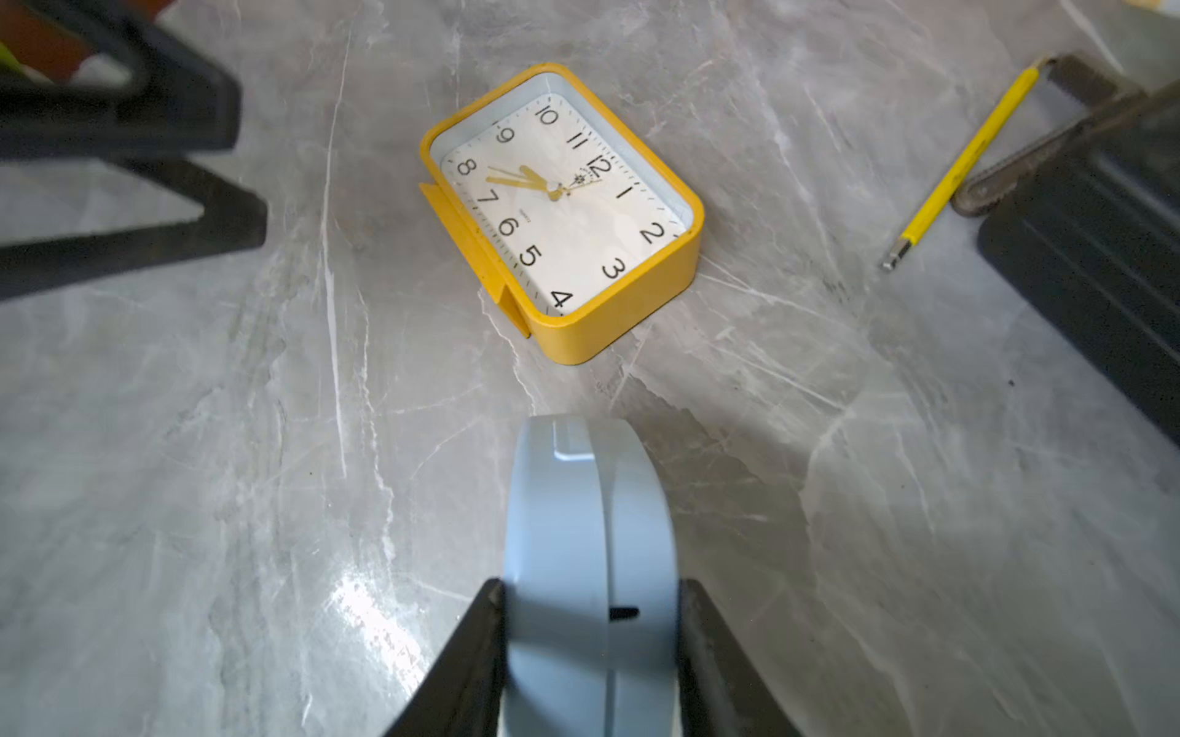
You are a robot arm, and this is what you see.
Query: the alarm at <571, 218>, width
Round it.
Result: 0.11 m
